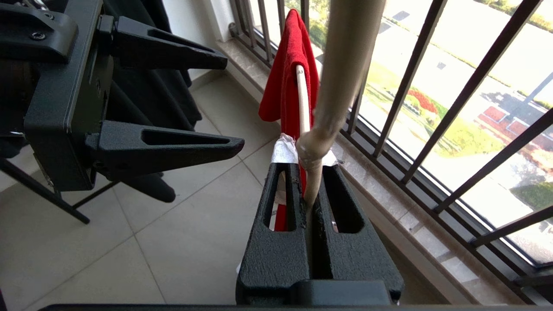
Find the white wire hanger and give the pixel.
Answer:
[303, 104]

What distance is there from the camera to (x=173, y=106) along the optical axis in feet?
2.293
